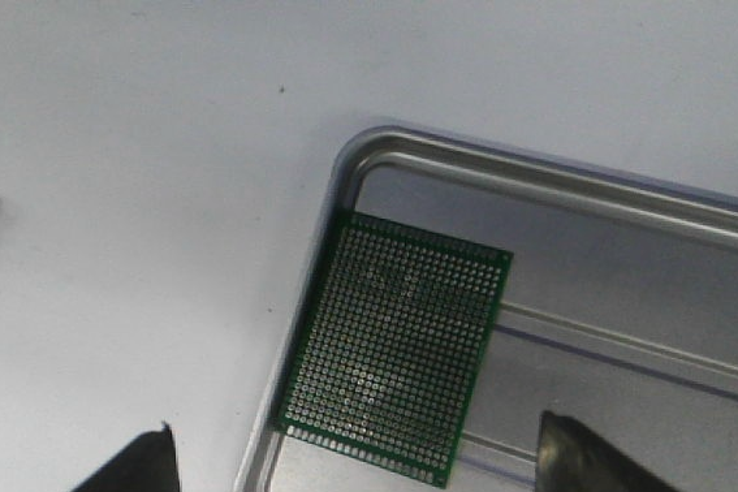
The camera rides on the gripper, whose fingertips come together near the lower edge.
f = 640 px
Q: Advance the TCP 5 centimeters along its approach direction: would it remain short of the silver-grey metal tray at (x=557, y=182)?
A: Yes
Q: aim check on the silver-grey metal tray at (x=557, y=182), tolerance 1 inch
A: No
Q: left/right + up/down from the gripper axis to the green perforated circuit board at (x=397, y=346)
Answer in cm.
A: Move the gripper 1.4 centimeters to the right and 2.1 centimeters down.
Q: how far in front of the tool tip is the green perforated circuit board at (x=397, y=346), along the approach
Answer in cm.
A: 10.0 centimeters.
